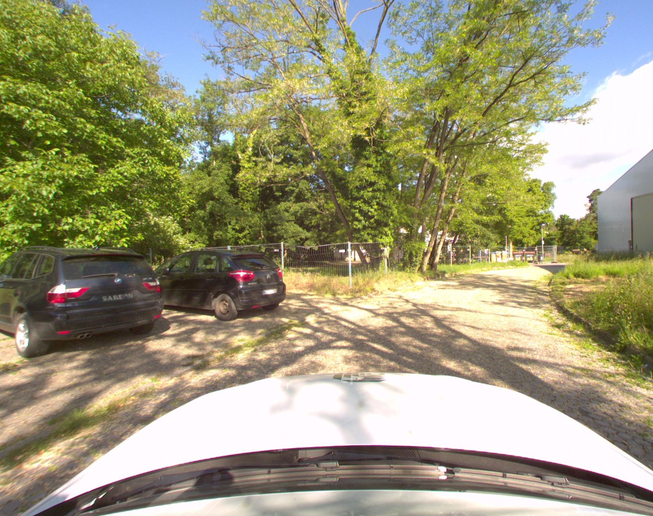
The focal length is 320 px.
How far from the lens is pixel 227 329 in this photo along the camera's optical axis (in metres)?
6.93

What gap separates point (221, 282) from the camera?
25.4 feet

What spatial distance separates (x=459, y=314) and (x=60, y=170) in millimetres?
12552

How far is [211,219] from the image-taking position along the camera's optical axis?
33.1 metres

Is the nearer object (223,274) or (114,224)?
(223,274)

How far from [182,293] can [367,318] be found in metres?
4.74

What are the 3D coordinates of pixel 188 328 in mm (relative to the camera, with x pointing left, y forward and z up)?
(2869, 7023, -1467)

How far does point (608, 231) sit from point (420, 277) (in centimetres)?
7360

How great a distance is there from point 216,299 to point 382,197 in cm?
911

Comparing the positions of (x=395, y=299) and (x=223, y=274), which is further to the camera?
(x=395, y=299)

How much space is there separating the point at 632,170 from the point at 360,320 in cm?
6389

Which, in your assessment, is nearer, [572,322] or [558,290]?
[572,322]

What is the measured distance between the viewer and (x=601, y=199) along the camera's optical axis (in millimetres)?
70635

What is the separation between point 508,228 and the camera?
4257 centimetres

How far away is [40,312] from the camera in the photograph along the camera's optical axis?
5.01 m

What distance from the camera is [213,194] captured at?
3063cm

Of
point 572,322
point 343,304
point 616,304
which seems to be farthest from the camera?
point 343,304

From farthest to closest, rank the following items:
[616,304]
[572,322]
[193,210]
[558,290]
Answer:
[193,210], [558,290], [572,322], [616,304]

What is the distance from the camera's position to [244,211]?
2797 centimetres

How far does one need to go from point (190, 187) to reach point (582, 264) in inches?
1109

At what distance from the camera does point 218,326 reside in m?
7.14

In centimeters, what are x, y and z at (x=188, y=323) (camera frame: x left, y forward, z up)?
(307, 749, -146)

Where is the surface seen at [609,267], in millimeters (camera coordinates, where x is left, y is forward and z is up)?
(-13854, 14331, -476)
